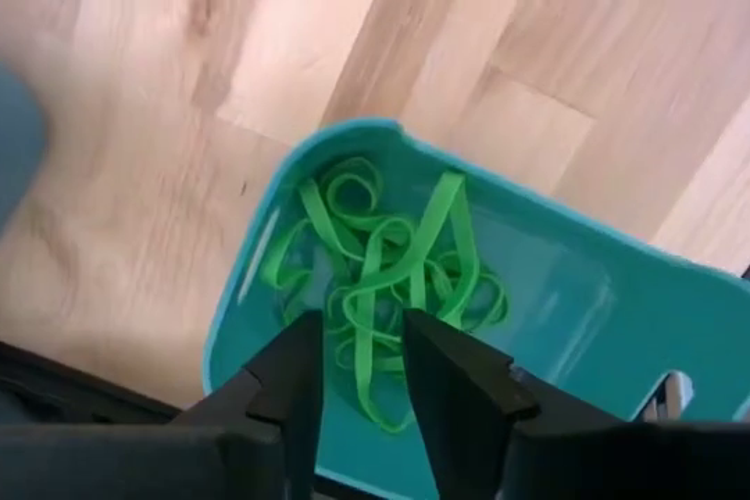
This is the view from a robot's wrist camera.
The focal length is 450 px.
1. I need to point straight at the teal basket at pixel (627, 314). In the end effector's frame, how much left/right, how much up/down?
4.4 in right / 1.1 in down.
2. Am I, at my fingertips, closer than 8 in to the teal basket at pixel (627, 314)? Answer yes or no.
Yes.
